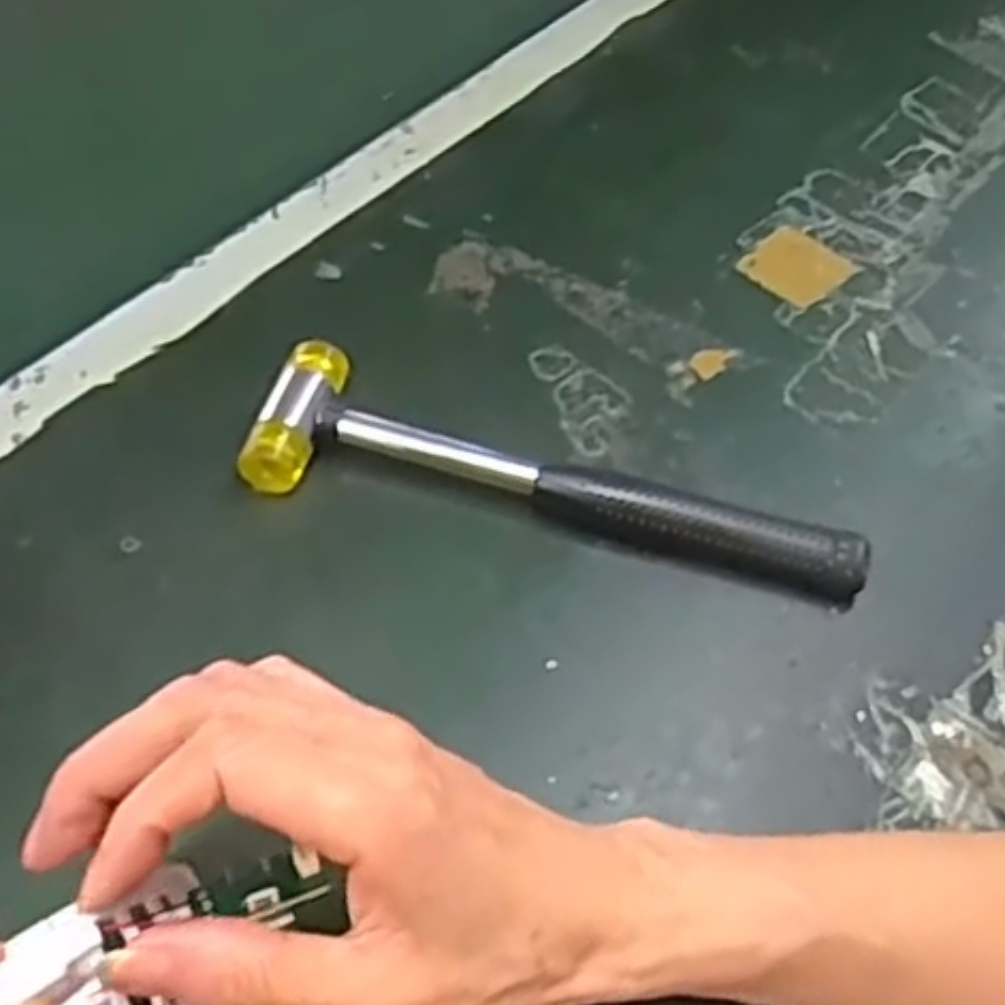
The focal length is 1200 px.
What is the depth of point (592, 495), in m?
0.461
